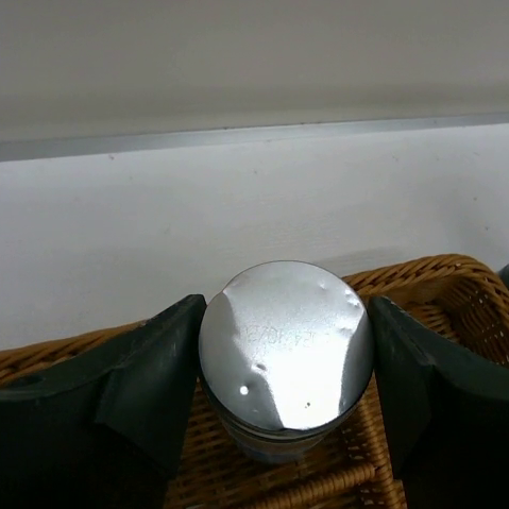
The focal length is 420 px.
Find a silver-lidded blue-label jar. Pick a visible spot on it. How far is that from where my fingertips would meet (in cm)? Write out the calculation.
Where the fingertips would meet: pixel (286, 306), depth ≈ 14.9 cm
Silver-lidded blue-label jar: pixel (287, 344), depth ≈ 13.3 cm
Forward = object depth − fingertip depth = 13.3 − 14.9 = -1.6 cm
Right of the fingertips ≈ 0.1 cm
Down from the fingertips ≈ 1.1 cm
Distance = √(forward² + right² + down²) = √((-1.6)² + 0.1² + 1.1²) = 1.9 cm
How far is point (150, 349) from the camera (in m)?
0.098
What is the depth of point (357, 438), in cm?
22.5
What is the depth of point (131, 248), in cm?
30.5
